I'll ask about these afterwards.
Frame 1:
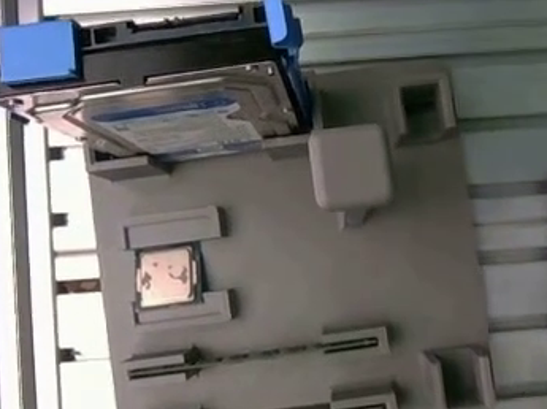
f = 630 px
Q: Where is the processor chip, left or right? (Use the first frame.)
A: left
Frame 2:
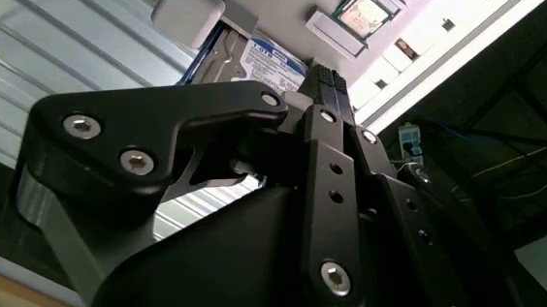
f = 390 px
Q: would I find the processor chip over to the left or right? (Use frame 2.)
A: right
